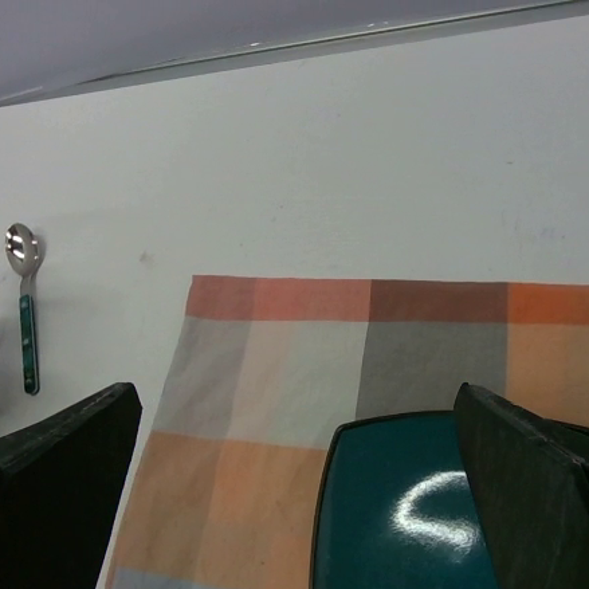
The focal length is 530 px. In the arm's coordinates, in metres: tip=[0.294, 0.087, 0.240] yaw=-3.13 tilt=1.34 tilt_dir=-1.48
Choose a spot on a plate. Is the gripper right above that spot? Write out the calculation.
Plate: pixel (404, 550)
Going straight down, the gripper lands at: (412, 502)
Offset right in the picture ≈ -0.007 m
Offset up in the picture ≈ -0.028 m
Picture right, in the arm's axes = (cos(yaw), sin(yaw)) = (cos(-3.13), sin(-3.13)) = (-1.000, -0.012)
Picture up, in the arm's axes = (-sin(yaw), cos(yaw)) = (0.012, -1.000)
Move = offset right × picture right + offset up × picture up = -0.007 × (-1.000, -0.012) + (-0.028) × (0.012, -1.000) = (0.007, 0.028) m
Target = tip + move = (0.294, 0.087) + (0.007, 0.028) = (0.301, 0.115) m
Distance to move = √(0.007² + 0.028²) = 0.029 m
Lined up (within 0.02 m)? 0.029 ≥ 0.02, so no
